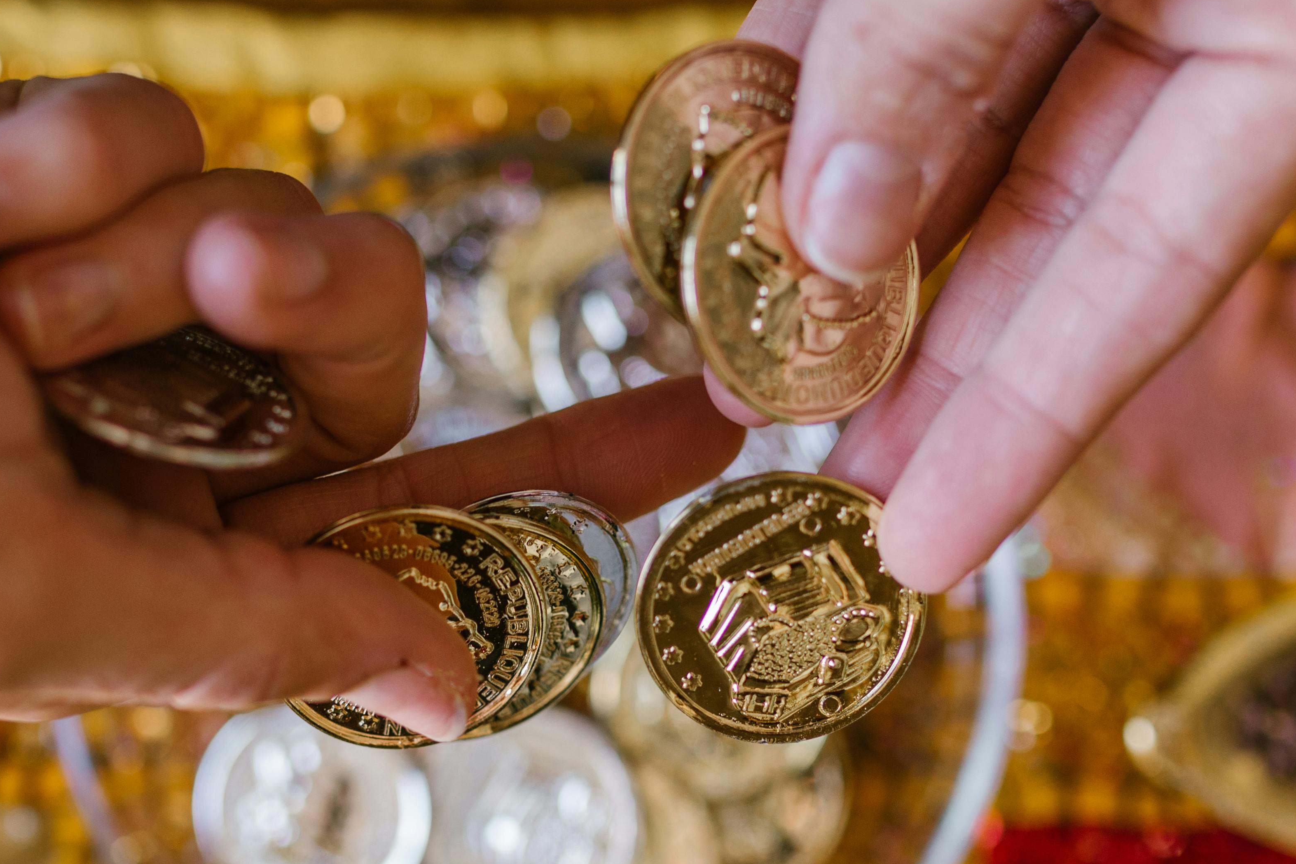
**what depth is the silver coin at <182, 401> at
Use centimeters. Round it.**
Close to 23 cm.

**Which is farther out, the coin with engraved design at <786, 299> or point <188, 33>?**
The farther one is point <188, 33>.

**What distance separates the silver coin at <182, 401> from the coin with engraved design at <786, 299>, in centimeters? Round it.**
Close to 9 cm.

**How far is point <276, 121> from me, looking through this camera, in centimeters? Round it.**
I'd estimate 40 cm.

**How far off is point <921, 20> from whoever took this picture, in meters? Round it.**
I'd estimate 0.22 m.

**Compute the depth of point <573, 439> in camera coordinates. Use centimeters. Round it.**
Approximately 29 cm.

